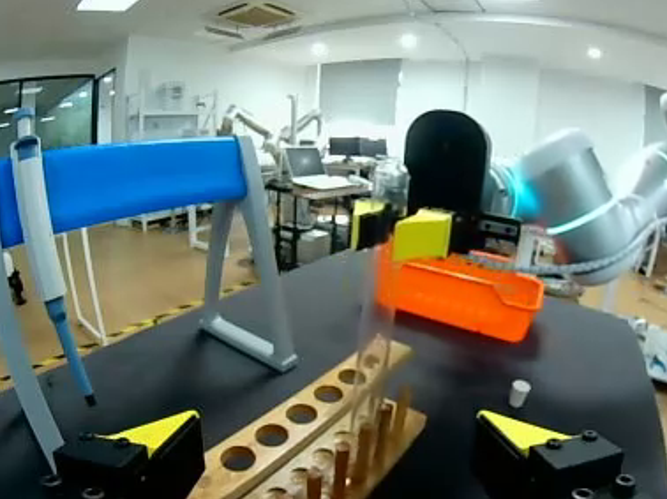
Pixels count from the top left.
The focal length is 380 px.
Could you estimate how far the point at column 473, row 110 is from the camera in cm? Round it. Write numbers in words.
four hundred seventy-two centimetres
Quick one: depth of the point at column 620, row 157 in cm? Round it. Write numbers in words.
three hundred eighty centimetres
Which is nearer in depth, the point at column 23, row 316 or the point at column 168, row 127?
the point at column 23, row 316
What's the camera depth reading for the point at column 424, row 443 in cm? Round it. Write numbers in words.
thirty-two centimetres
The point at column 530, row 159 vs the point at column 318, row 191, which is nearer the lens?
the point at column 530, row 159
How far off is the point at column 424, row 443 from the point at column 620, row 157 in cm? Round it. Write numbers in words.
five hundred twenty-eight centimetres
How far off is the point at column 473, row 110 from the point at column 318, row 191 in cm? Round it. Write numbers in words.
three hundred sixty-three centimetres
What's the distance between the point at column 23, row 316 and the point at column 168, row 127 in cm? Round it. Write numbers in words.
three hundred nineteen centimetres
